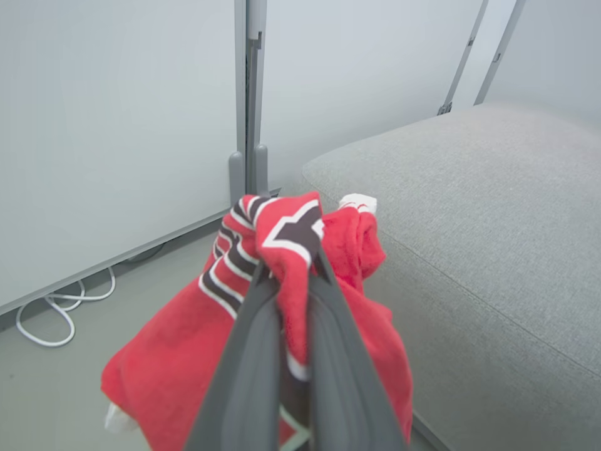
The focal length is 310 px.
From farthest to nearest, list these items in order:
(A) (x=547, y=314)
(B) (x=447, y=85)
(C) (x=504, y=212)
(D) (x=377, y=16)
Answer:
(B) (x=447, y=85) > (D) (x=377, y=16) > (C) (x=504, y=212) > (A) (x=547, y=314)

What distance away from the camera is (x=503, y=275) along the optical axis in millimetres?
341

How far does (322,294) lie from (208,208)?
29.50 inches

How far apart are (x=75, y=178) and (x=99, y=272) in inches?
11.21

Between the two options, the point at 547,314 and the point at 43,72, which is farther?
the point at 43,72

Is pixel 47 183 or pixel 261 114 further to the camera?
pixel 261 114

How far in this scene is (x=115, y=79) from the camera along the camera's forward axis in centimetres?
48.6

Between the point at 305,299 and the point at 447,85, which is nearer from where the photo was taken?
the point at 305,299

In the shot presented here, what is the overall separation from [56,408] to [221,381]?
65.5 cm

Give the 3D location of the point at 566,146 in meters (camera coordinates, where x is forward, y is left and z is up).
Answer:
(0.633, -0.572, 0.170)

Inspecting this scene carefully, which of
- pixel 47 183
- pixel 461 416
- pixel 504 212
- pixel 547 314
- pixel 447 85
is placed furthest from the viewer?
pixel 447 85

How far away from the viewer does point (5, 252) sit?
0.506m

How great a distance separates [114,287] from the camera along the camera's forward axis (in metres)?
0.693

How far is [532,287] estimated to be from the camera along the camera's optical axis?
32.9 cm

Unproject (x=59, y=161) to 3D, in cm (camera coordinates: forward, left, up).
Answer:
(49.3, 39.9, 10.6)

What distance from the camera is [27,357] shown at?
55.3 cm

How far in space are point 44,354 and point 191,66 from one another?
60.9 centimetres

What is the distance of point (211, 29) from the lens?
549 millimetres

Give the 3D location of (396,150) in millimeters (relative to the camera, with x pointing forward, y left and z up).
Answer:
(552, -175, 137)

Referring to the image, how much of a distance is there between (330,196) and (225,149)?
363mm

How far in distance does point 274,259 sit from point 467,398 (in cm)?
38.9

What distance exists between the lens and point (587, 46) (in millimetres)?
958

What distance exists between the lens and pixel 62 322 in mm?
616
